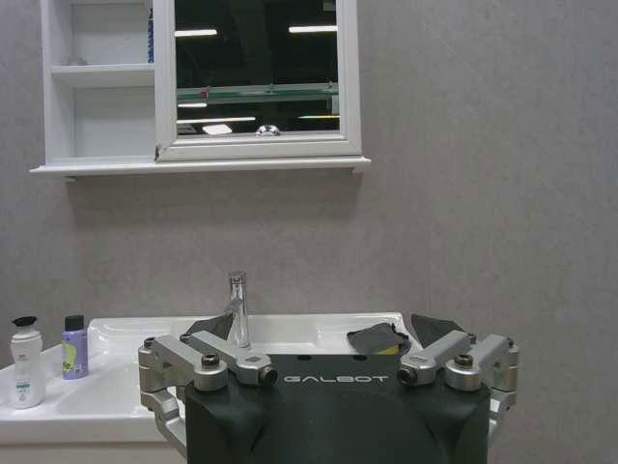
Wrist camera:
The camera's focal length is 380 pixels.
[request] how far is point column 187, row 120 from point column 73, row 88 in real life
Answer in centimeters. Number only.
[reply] 35.9
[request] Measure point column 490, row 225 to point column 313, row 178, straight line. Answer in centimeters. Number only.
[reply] 46.8
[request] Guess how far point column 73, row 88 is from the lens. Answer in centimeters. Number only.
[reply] 97.1
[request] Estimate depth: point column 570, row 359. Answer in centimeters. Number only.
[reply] 94.8
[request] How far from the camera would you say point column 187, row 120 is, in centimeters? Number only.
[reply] 88.0
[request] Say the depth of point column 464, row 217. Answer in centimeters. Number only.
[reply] 95.5
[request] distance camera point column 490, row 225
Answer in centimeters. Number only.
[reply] 95.4
